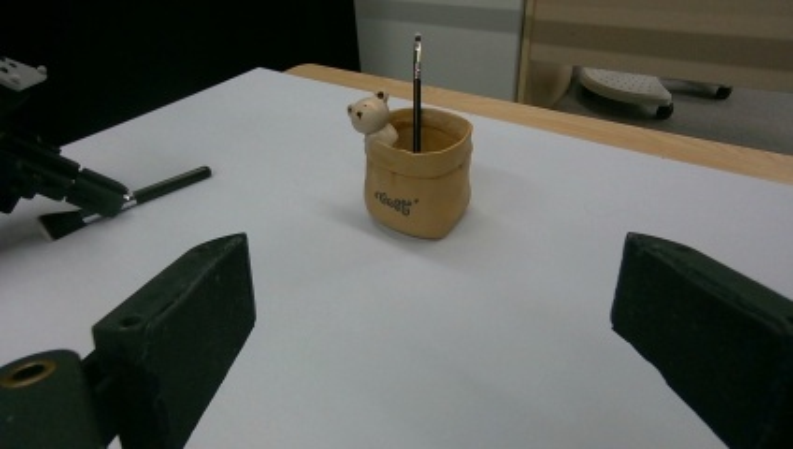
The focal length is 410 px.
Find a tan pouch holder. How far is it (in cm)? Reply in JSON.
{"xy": [418, 184], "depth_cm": 28.0}
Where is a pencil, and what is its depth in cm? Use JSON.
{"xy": [418, 42], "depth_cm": 32.2}
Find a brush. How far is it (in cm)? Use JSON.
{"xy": [62, 223], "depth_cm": 36.1}
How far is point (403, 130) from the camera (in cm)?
32.5
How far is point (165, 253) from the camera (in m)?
0.329
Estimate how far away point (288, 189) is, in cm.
38.6
